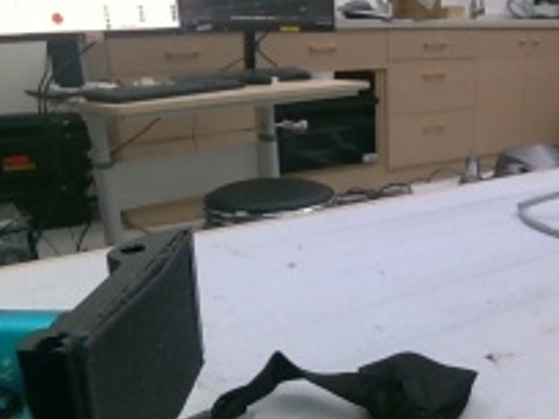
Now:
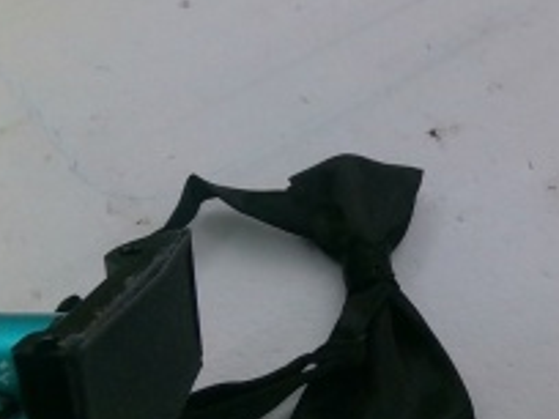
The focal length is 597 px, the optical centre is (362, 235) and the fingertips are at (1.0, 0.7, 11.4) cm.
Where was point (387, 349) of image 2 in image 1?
out of view
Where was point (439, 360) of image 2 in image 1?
out of view
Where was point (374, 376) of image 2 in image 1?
out of view
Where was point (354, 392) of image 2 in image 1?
out of view
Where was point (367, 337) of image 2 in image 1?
out of view
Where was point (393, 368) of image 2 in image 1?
out of view
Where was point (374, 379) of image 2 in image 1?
out of view
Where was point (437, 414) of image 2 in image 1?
out of view
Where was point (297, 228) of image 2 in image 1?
[359, 399]
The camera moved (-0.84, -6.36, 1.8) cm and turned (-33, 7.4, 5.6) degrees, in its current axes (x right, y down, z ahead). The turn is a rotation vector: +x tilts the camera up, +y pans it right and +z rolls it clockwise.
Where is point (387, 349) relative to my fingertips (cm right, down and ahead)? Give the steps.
In image 1: out of view, so can't triangulate
Depth by eye ~ 16.8 cm
Right of the camera = (x - centre x) * depth / focal length = (387 - 362) * 16.8 / 597 = 0.7 cm
Down from the camera = (y - centre y) * depth / focal length = (349 - 235) * 16.8 / 597 = 3.2 cm
Offset = (right, down, depth) - fingertips = (0.7, 3.2, 16.8) - (1.0, 0.7, 11.4) = (-0.3, 2.5, 5.4) cm
Would closing now pinch that exact spot? no
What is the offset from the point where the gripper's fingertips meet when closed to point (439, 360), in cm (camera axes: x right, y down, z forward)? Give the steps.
In image 1: out of view, so can't triangulate
Depth by eye ~ 16.9 cm
Right of the camera = (x - centre x) * depth / focal length = (439 - 362) * 16.9 / 597 = 2.2 cm
Down from the camera = (y - centre y) * depth / focal length = (360 - 235) * 16.9 / 597 = 3.5 cm
Offset = (right, down, depth) - fingertips = (2.2, 3.5, 16.9) - (1.0, 0.7, 11.4) = (1.2, 2.8, 5.5) cm
Would closing now pinch that exact spot? no
